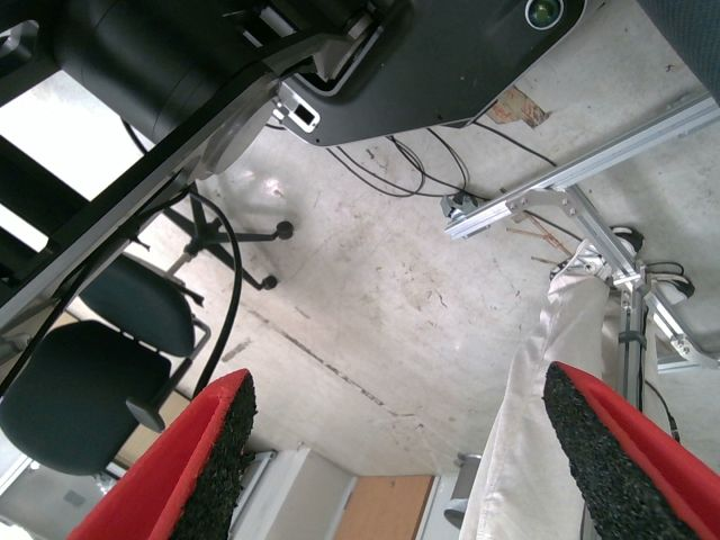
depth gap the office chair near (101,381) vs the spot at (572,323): 58 cm
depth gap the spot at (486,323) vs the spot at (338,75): 89 cm
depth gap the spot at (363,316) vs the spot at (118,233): 171 cm
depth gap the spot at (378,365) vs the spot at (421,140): 107 cm
